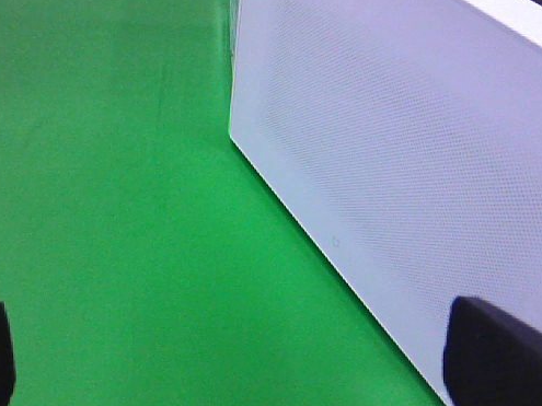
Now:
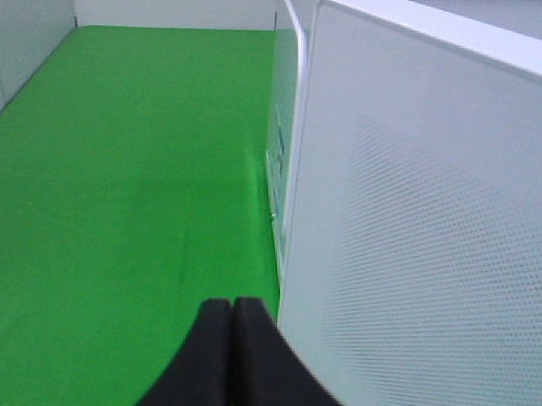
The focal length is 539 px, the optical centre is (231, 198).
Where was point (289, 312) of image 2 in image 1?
[237, 111]
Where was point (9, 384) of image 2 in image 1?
[42, 159]
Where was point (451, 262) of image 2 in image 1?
[323, 55]
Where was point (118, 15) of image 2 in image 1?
out of view
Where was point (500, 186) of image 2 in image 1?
[344, 5]
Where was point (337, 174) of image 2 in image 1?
[266, 5]
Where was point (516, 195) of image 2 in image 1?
[350, 9]
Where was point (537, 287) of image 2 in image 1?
[357, 62]
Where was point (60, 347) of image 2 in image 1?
[75, 138]
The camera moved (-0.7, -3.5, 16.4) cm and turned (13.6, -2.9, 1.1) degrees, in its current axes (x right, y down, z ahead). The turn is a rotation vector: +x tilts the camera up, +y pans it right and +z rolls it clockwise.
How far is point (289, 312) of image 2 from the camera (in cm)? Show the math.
Same point in image 1: (237, 111)
Lens distortion: small
Without the rotation = (237, 111) rotated by (-13.6, 2.9, -1.1) degrees = (264, 239)
Shift in y = 239 - 312 = -73 px
Pixels from centre = 239 - 198 = 41 px
Depth = (focal length × move down - pixels from centre × move ahead) / shift = (539 × (-3.5) - 41 × 16.4) / (-73) = (-1886.5 - 672.4) / (-73) = -2558.9 / (-73) = 35.1 cm
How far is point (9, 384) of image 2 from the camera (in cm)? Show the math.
Same point in image 1: (42, 159)
Lens distortion: small
Without the rotation = (42, 159) rotated by (-13.6, 2.9, -1.1) degrees = (71, 291)
Shift in y = 291 - 384 = -93 px
Pixels from centre = 291 - 198 = 93 px
Depth = (focal length × move down - pixels from centre × move ahead) / shift = (539 × (-3.5) - 93 × 16.4) / (-93) = (-1886.5 - 1525.2) / (-93) = -3411.7 / (-93) = 36.7 cm
